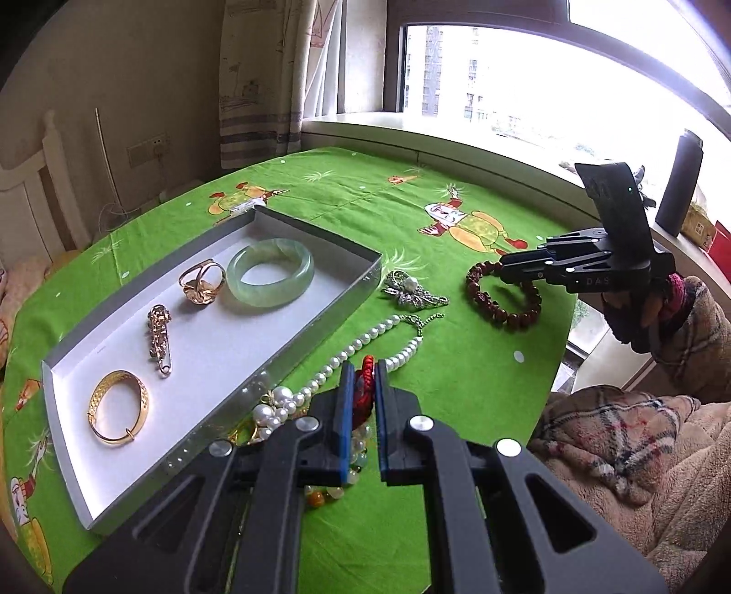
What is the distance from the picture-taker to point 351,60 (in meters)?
0.681

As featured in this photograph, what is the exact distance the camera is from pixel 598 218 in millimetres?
333

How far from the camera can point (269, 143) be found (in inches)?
31.46

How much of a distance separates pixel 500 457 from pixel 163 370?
212mm

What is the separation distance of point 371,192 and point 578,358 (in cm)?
109.2

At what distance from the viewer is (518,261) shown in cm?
24.8

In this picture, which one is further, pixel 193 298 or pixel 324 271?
pixel 324 271

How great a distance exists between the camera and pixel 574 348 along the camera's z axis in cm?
91.0

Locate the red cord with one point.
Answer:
[364,389]

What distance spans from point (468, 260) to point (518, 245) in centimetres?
9.2

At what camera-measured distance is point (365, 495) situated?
124 mm

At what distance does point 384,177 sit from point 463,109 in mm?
674

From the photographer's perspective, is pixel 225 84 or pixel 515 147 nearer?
pixel 515 147

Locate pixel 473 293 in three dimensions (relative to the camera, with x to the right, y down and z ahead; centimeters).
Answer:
(9.5, -0.7, 23.5)

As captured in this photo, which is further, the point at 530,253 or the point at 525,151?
the point at 525,151

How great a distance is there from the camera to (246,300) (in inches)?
8.23

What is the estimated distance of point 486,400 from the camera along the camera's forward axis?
165mm

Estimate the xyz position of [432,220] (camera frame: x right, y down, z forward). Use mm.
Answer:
(85, -102, 338)
